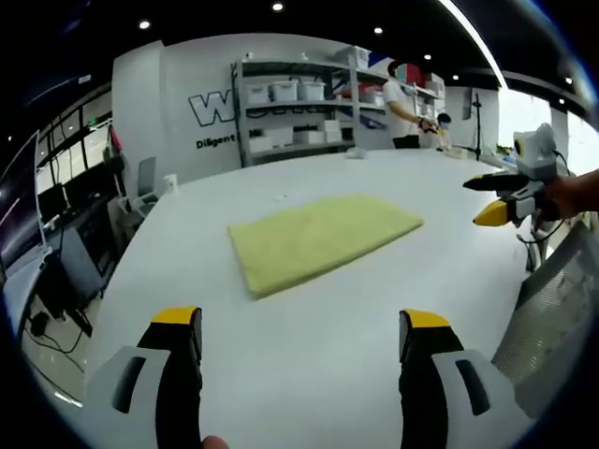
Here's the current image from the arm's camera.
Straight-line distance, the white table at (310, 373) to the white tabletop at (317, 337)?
4.4 cm
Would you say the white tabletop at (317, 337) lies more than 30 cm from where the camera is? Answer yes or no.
No
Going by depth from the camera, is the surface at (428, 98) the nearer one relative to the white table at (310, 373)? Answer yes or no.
No
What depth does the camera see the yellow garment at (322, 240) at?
34.4 cm
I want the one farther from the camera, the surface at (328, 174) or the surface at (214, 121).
The surface at (214, 121)
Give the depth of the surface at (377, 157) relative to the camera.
107.7 cm
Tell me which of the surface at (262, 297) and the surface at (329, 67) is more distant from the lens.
The surface at (329, 67)
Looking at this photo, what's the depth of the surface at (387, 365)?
14.5 cm
